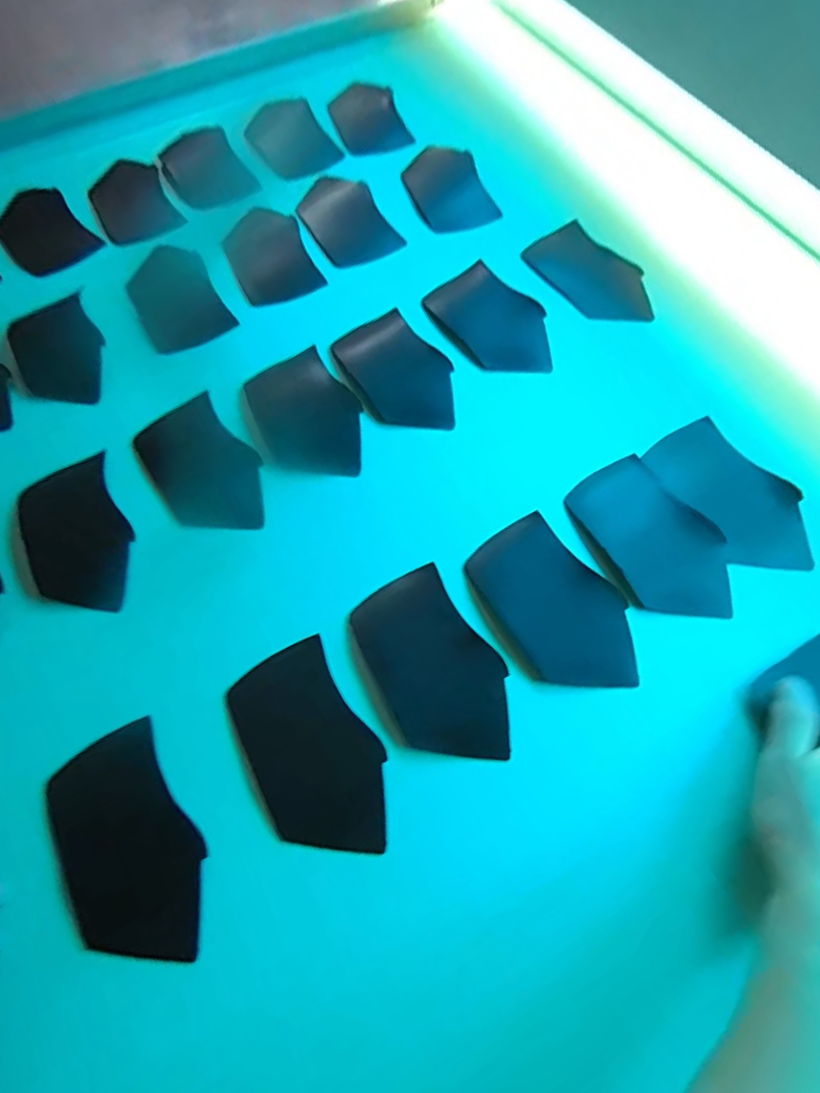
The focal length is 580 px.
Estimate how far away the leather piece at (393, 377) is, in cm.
48.0
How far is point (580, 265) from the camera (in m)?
0.526
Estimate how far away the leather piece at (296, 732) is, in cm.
35.8
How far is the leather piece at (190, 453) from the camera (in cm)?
45.3
